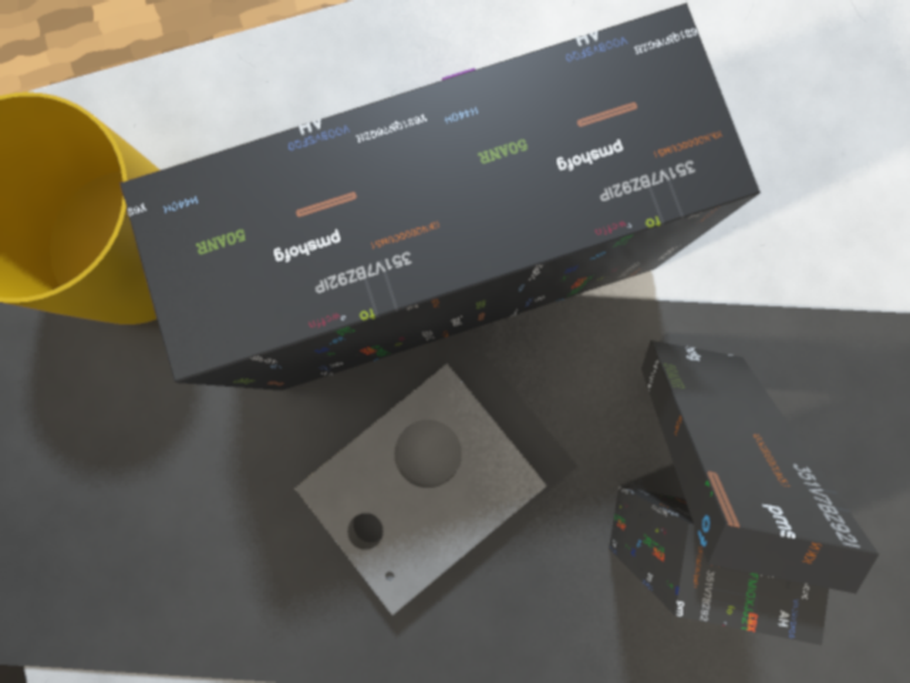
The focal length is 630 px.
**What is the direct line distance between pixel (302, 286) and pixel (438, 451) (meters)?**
0.157 m

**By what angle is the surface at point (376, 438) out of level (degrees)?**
0 degrees

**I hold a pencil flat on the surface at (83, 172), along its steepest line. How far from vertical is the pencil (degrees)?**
2 degrees

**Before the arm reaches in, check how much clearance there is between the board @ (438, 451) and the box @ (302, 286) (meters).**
0.016 m

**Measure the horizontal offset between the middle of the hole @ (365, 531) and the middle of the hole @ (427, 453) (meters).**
0.054 m

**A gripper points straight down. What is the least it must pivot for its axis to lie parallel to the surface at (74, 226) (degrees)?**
90 degrees

